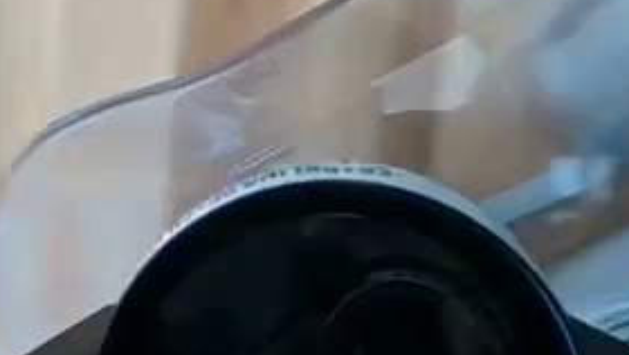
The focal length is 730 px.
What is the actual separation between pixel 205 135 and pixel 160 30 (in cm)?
3.8

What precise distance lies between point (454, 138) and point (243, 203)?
0.16 metres

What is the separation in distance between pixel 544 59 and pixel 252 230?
16.4 cm

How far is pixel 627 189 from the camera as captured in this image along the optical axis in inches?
8.27

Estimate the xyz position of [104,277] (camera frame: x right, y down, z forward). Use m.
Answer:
(-0.073, 0.035, 0.246)

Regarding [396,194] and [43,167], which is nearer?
[396,194]

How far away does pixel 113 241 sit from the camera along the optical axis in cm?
24.5

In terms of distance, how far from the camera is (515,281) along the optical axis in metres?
0.08

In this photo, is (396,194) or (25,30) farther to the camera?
(25,30)

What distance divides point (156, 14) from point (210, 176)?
5.6 cm

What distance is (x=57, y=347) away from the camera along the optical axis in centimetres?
8.4

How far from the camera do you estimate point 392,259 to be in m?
0.08

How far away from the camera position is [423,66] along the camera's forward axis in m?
0.23

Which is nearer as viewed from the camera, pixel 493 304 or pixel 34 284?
pixel 493 304

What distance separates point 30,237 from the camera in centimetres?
24.9

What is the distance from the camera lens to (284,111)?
235 mm

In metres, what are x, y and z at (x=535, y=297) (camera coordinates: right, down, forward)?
(0.024, 0.013, 0.079)

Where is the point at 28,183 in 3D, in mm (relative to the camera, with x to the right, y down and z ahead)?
(-100, 2, 248)

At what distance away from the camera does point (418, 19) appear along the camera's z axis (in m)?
0.23

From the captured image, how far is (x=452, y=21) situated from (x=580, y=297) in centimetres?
9.0

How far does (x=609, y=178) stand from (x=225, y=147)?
11.6 cm
